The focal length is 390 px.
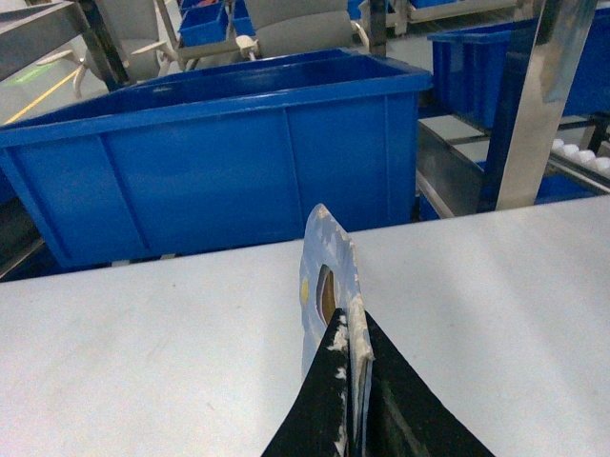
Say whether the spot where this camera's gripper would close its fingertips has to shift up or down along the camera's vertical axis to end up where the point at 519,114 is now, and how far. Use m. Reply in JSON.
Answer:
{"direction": "up", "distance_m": 0.121}

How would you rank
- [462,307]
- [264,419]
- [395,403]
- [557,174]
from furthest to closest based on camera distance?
[557,174]
[462,307]
[264,419]
[395,403]

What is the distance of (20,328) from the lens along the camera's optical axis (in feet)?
1.112

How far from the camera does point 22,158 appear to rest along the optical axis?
395mm

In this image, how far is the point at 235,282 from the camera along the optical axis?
34.8 centimetres

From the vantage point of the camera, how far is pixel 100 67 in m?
0.941

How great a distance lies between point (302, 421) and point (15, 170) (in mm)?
468

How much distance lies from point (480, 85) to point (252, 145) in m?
0.555

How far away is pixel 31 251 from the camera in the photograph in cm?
56.2

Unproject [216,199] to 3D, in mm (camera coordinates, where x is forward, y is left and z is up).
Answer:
(423, 112, 40)

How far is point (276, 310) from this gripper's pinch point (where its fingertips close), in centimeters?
22.4

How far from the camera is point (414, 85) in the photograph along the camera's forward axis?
0.367 metres

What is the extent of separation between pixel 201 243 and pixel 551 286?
0.355 meters

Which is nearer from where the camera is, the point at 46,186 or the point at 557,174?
the point at 46,186

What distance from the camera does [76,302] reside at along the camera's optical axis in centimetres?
35.5

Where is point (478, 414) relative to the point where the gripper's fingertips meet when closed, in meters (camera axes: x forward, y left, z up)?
(0.134, -0.090, -0.088)

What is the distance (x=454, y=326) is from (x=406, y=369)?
0.231 metres

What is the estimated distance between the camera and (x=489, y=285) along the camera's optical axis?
31.0 centimetres

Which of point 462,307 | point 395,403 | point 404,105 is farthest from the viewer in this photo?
point 404,105

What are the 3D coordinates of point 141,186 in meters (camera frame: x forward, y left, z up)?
(0.413, 0.191, 0.054)

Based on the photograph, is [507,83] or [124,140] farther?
[124,140]

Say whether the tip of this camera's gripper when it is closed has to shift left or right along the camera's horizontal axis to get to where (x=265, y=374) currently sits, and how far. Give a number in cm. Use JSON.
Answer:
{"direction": "left", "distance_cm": 4.6}

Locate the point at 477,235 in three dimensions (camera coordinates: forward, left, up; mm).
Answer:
(351, -147, 0)

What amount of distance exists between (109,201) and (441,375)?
37.8cm

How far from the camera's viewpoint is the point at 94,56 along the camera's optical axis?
35.90 inches

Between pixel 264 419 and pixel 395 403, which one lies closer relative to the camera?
pixel 395 403

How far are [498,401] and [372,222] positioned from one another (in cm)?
24.2
